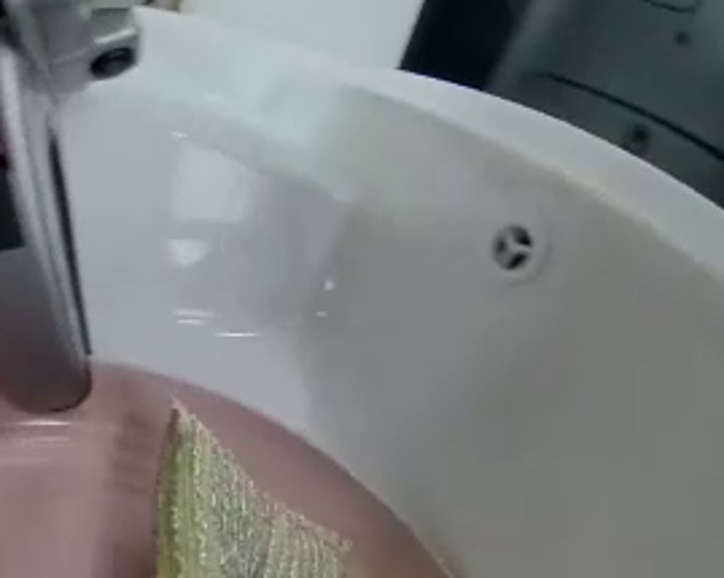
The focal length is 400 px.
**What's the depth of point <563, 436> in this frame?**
13cm

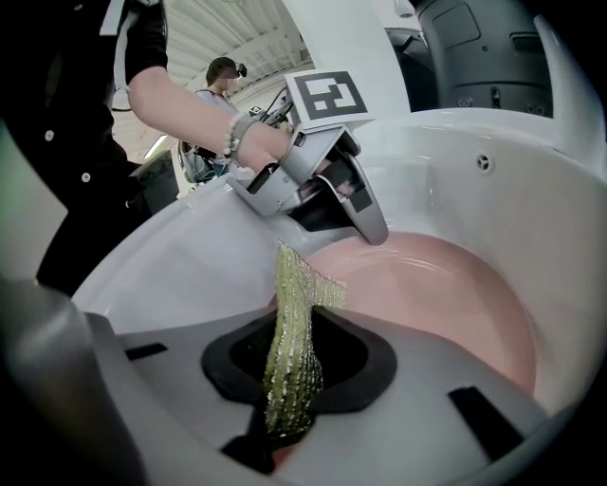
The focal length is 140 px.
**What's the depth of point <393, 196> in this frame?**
21cm

